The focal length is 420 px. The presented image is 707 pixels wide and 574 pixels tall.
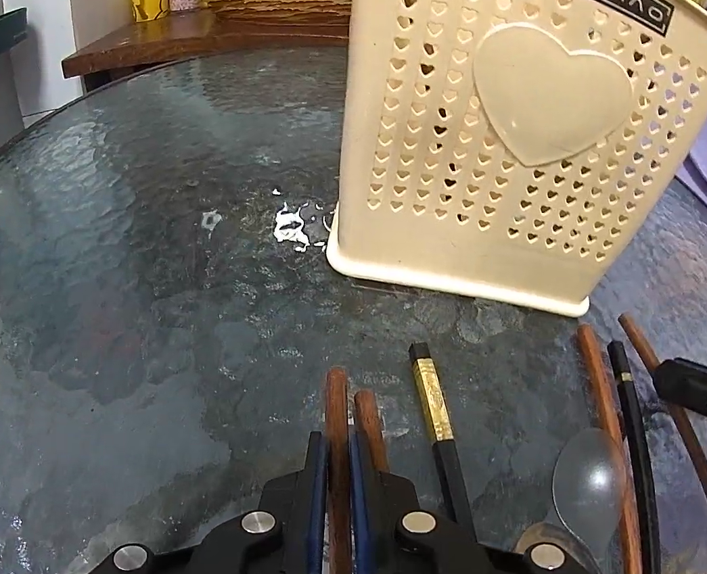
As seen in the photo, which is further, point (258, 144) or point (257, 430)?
point (258, 144)

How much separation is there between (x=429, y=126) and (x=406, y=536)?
0.12 m

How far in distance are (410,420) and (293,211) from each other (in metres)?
0.13

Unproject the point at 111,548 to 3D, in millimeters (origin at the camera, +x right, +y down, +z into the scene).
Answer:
(-75, 79, 94)

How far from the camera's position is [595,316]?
193 mm

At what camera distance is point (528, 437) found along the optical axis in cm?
14.1

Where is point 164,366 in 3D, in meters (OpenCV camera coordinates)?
(-0.071, 0.029, 0.143)

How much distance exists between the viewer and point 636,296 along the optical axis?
212 millimetres

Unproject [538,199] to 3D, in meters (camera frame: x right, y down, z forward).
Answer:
(0.070, -0.035, 0.145)

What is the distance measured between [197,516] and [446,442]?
0.277ft

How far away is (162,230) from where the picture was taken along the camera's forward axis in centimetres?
19.7

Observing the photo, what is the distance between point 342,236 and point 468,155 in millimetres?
64

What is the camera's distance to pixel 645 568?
0.10m

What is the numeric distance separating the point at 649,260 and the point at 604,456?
0.18 metres

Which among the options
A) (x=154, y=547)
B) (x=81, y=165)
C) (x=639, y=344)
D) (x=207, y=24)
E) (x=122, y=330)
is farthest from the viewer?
(x=207, y=24)

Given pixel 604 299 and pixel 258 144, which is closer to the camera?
pixel 604 299

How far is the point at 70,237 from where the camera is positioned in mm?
188

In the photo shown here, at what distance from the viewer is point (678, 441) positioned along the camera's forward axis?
0.14 m

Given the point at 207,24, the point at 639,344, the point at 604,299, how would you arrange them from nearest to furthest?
1. the point at 639,344
2. the point at 604,299
3. the point at 207,24

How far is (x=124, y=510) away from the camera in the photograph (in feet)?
0.34

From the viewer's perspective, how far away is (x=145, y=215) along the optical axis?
205mm

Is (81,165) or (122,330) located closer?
(122,330)

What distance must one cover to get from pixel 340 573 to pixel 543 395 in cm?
10.7
